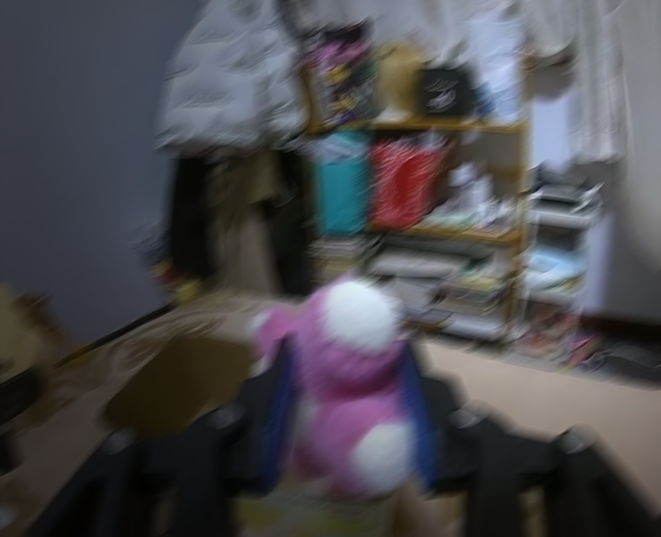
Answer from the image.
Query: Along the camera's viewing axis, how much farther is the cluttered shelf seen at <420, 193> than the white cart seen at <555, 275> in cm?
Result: Around 17.5 cm.
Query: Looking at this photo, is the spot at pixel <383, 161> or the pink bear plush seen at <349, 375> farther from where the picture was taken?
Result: The spot at pixel <383, 161>.
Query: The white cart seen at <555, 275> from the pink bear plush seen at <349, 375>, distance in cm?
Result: Around 101.3 cm.
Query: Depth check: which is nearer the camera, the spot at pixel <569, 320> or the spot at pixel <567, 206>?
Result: The spot at pixel <567, 206>.
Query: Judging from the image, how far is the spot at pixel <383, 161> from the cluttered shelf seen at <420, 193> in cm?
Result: Around 14.7 cm.
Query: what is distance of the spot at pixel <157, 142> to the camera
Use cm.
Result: Around 123.8 cm.
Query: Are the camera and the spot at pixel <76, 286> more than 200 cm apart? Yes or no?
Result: No.
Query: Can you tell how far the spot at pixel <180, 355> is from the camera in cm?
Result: Around 36.4 cm.
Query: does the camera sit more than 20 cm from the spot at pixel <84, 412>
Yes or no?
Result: Yes.
